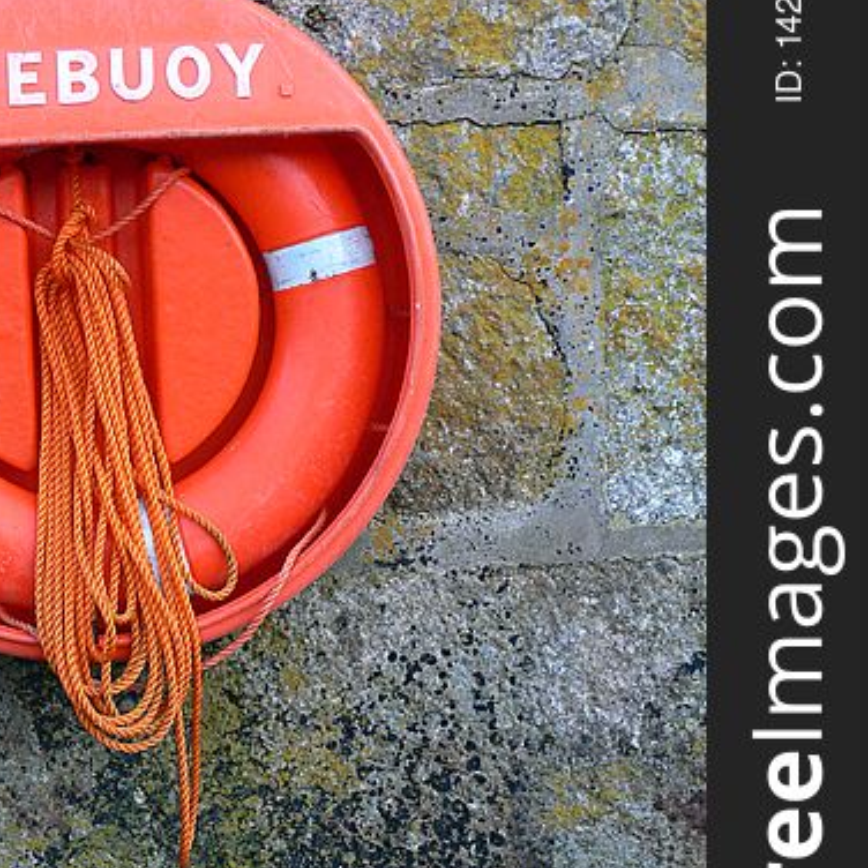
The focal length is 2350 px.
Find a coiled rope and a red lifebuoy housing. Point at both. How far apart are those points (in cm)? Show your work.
Coiled rope: at (111, 511), depth ≈ 284.4 cm
Red lifebuoy housing: at (206, 271), depth ≈ 289.2 cm
Gap across the image ≈ 31.7 cm
Depth gap = 289.2 − 284.4 = 4.8 cm
Distance = √(gap across the image² + depth gap²) = √(31.7² + 4.8²) = 32.1 cm
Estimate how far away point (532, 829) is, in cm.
329.7
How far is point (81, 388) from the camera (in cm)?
288.2
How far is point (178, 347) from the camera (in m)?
2.904
